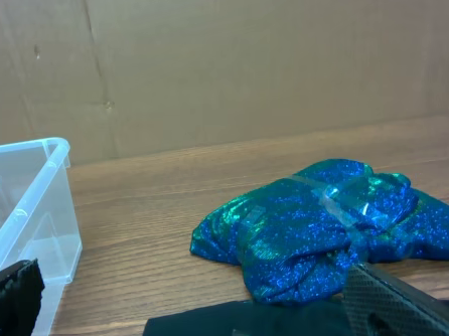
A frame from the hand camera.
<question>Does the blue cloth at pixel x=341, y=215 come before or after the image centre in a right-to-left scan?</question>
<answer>Before.</answer>
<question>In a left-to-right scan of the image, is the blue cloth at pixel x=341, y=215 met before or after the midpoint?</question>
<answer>After.</answer>
